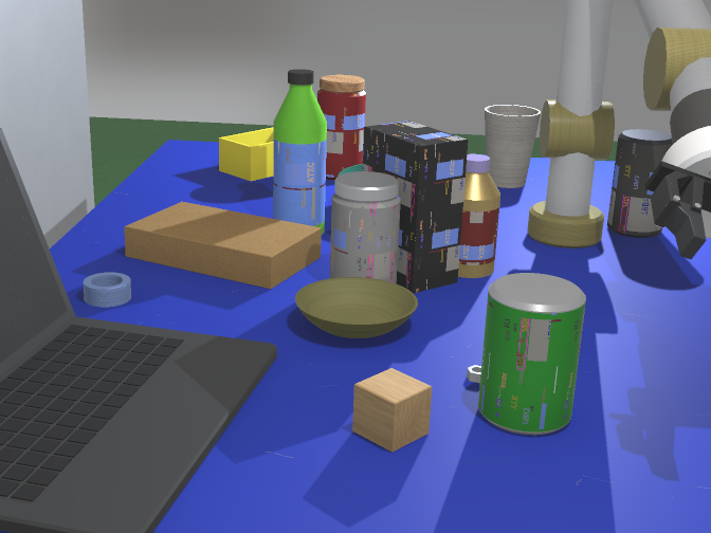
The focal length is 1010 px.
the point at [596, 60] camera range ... 1147mm
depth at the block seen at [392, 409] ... 748mm
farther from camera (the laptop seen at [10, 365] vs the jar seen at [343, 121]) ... the jar
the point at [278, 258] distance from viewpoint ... 1055mm
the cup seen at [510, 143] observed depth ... 1407mm
